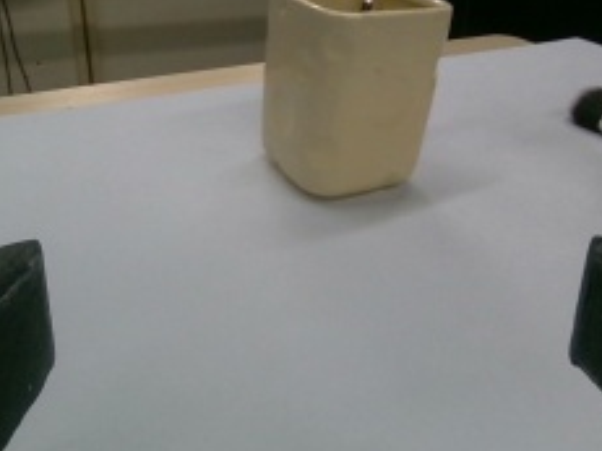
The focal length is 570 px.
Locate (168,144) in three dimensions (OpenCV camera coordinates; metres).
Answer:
(-0.091, -0.055, 0.381)

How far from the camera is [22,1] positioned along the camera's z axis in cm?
128.4

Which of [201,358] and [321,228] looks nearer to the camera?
[201,358]

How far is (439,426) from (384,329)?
51 millimetres

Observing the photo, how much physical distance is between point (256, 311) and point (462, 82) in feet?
1.213

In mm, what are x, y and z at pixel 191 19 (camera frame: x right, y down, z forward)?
(-312, -583, 1577)

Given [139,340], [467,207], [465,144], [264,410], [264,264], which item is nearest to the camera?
[264,410]

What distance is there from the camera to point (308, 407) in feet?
0.699

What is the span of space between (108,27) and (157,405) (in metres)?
1.453

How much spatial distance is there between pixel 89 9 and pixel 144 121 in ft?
3.870

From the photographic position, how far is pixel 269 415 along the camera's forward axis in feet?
0.682

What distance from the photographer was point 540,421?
8.67 inches

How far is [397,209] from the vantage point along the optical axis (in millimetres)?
338

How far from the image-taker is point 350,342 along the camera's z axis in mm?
244

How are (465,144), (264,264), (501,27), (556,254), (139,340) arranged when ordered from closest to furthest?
(139,340), (264,264), (556,254), (465,144), (501,27)

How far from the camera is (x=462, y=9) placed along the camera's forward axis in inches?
60.24

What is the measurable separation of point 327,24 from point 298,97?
46mm

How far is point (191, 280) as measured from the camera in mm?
266

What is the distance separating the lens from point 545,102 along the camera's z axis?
508 mm

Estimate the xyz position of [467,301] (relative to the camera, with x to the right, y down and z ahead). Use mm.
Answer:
(78, 36, 275)

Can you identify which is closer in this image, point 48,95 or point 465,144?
point 465,144

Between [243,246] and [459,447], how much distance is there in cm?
14.0

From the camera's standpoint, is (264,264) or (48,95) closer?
(264,264)
